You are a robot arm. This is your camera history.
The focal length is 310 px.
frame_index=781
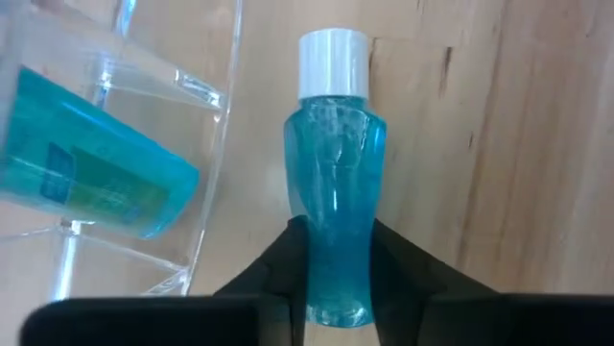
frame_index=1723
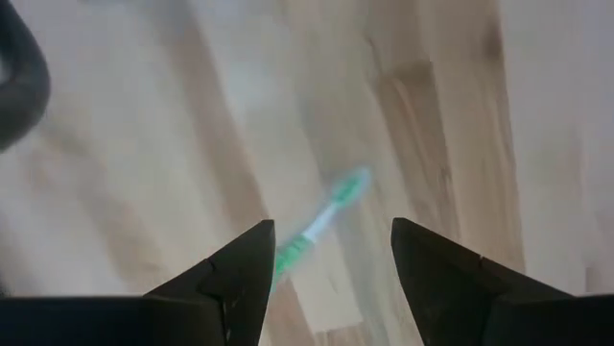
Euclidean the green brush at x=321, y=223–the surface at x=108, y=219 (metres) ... 0.16
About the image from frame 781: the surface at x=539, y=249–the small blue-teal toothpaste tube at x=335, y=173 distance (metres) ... 0.08
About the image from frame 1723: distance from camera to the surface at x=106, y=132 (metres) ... 0.21
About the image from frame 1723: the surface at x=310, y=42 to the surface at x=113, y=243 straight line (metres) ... 0.20
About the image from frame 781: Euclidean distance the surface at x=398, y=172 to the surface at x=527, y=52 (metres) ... 0.06
